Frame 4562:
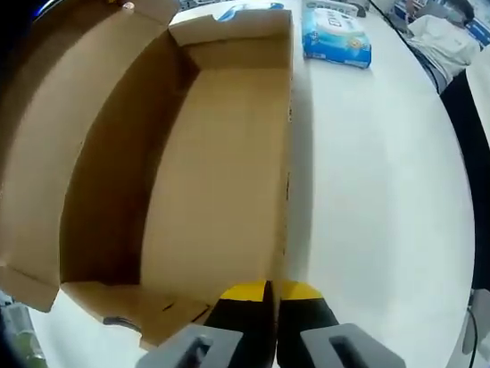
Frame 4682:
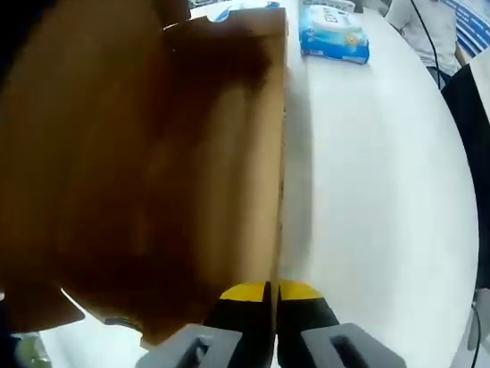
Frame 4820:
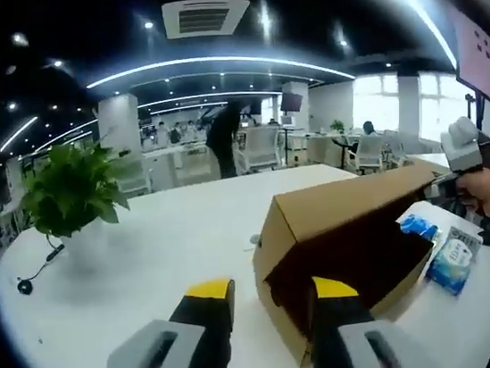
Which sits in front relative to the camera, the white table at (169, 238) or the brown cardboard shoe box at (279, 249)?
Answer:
The brown cardboard shoe box.
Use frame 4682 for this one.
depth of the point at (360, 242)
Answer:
13 centimeters.
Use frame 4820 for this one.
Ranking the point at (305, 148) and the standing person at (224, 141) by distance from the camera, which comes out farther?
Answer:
The point at (305, 148).
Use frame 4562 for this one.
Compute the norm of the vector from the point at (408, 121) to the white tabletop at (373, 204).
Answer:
14 centimeters.
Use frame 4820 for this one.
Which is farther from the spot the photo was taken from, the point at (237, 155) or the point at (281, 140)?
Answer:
The point at (281, 140).
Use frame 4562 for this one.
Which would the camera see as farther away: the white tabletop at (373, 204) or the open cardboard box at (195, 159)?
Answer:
The open cardboard box.
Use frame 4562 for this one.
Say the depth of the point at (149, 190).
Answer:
18 centimeters.
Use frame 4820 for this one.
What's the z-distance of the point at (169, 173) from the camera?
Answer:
294 centimeters.
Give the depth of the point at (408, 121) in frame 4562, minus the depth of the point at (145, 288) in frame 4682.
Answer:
3 centimeters.
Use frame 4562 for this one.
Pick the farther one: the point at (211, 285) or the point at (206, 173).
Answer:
The point at (206, 173).
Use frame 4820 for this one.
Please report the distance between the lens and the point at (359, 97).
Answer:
418 centimeters.
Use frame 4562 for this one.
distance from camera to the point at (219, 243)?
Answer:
15 centimeters.
